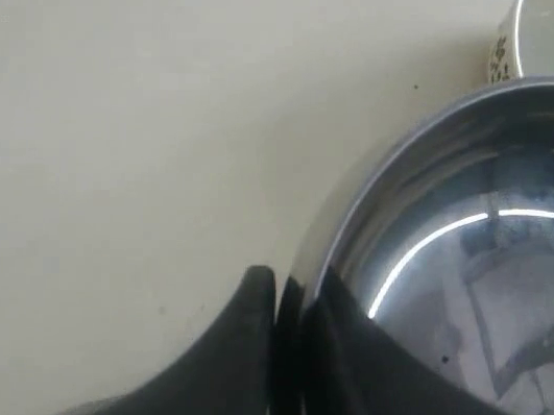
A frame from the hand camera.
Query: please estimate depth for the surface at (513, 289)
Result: ~14.4 cm.
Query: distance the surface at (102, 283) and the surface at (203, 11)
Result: ~13.3 cm.
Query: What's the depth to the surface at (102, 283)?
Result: ~22.2 cm.
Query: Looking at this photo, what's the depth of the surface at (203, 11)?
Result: ~24.6 cm.
